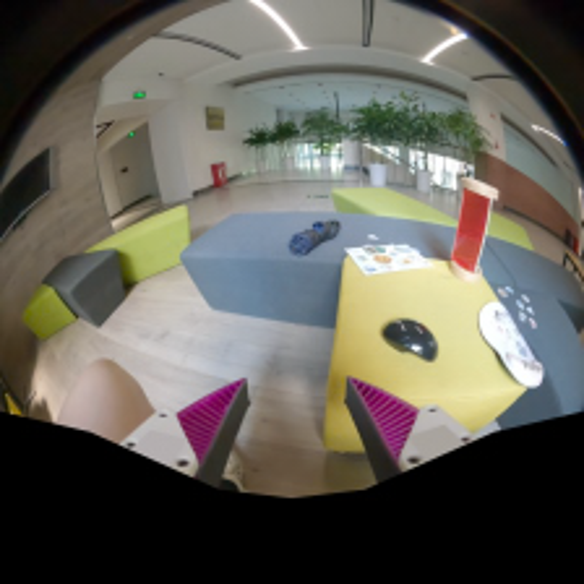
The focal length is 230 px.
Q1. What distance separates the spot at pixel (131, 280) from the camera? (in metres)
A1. 1.43 m.

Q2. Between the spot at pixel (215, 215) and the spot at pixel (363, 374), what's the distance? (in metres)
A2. 3.01 m.

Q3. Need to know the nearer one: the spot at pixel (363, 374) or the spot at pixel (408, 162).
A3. The spot at pixel (363, 374).

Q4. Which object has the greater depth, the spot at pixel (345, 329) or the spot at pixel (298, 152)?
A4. The spot at pixel (298, 152).

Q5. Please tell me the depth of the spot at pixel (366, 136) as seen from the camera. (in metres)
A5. 3.17 m.

